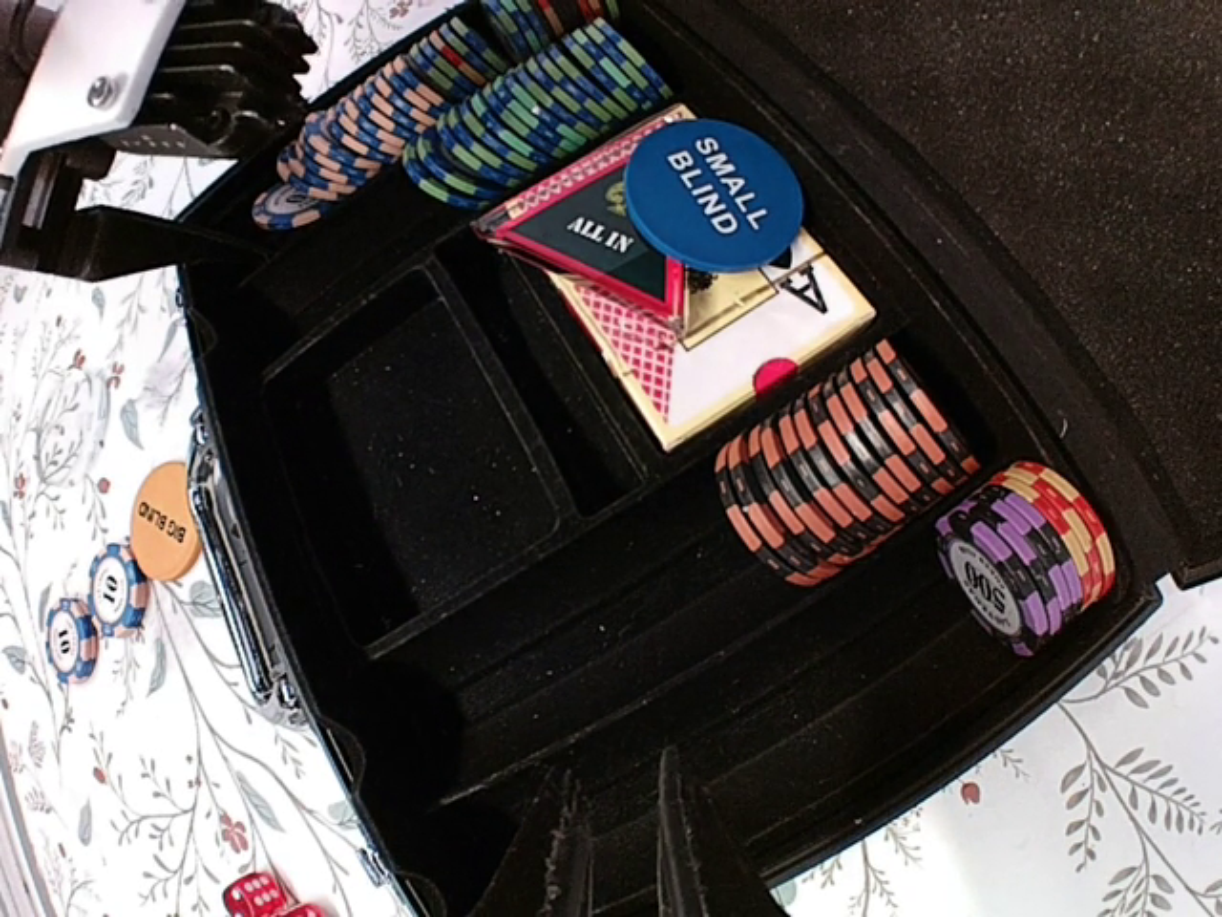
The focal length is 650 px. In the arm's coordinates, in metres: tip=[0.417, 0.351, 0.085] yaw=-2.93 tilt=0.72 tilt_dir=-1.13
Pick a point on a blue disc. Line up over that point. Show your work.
Blue disc: pixel (713, 197)
Going straight down, the gripper lands at: (671, 724)
Gap right in the image ~ 0.019 m
Gap up in the image ~ 0.130 m
Image right, in the arm's axes = (cos(yaw), sin(yaw)) = (cos(-2.93), sin(-2.93)) = (-0.978, -0.210)
Image up, in the arm's axes = (-sin(yaw), cos(yaw)) = (0.210, -0.978)
Move = gap right * image right + gap up * image up = 0.019 * (-0.978, -0.210) + 0.130 * (0.210, -0.978) = (0.009, -0.131) m
Goal = tip + move = (0.417, 0.351) + (0.009, -0.131) = (0.426, 0.220) m
Distance to move = sqrt(0.009**2 + (-0.131)**2) = 0.131 m
Lined up before moving (within 0.02 m)? 0.131 >= 0.02, so no
